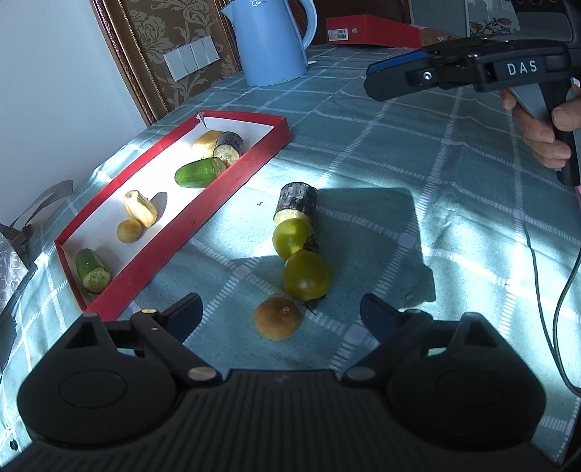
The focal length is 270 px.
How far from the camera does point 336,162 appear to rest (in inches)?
11.51

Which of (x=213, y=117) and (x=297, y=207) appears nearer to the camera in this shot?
(x=297, y=207)

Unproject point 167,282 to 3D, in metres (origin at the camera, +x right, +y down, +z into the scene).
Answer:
(-0.105, 0.048, 0.231)

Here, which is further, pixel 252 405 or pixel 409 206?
pixel 409 206

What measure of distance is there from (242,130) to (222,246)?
21.0cm

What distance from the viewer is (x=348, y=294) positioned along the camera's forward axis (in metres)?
0.187

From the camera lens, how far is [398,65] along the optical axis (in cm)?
12.4

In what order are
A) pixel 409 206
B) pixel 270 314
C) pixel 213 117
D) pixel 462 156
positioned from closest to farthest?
pixel 270 314
pixel 409 206
pixel 462 156
pixel 213 117

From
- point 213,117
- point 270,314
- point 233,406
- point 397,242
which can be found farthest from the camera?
point 213,117

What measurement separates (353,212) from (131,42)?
2.193ft

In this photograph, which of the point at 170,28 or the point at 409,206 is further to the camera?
the point at 170,28

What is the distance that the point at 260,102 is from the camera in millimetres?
470

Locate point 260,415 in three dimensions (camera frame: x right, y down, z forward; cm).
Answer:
(-0.4, 3.9, 4.7)

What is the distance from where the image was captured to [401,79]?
127mm

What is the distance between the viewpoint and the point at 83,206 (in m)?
0.386

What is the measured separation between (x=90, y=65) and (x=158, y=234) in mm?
627

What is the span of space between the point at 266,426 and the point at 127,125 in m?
0.798

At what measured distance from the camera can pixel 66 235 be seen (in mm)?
293

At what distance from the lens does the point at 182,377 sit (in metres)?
0.060

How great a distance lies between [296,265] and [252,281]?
51mm

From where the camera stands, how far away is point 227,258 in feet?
0.773

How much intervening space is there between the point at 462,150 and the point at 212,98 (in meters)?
0.528

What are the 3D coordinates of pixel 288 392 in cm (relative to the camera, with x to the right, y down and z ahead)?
(0.2, 3.7, 5.4)
